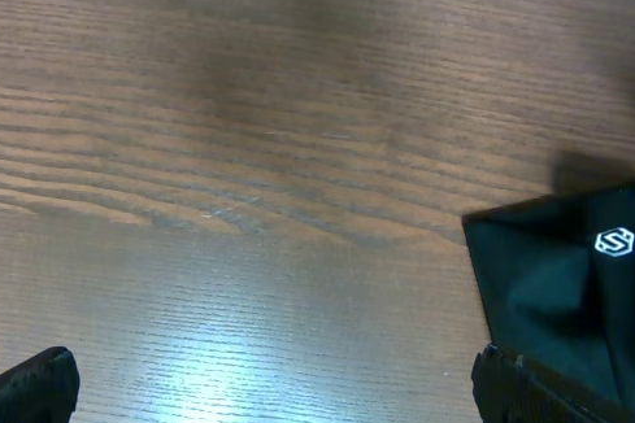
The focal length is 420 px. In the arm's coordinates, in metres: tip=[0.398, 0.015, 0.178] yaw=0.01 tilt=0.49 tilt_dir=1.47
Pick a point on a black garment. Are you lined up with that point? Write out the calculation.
Black garment: at (581, 256)
Spot straight below the gripper: (258, 278)
Offset right in the image ≈ 0.190 m
Offset up in the image ≈ 0.018 m
Image right, in the arm's axes = (cos(yaw), sin(yaw)) = (cos(0.01), sin(0.01)) = (1.000, 0.010)
Image up, in the arm's axes = (-sin(yaw), cos(yaw)) = (-0.010, 1.000)
Move = offset right × image right + offset up × image up = 0.190 × (1.000, 0.010) + 0.018 × (-0.010, 1.000) = (0.190, 0.020) m
Target = tip + move = (0.398, 0.015) + (0.190, 0.020) = (0.588, 0.035) m
Distance to move = √(0.190² + 0.020²) = 0.191 m
Lined up (within 0.02 m)? 0.191 ≥ 0.02, so no
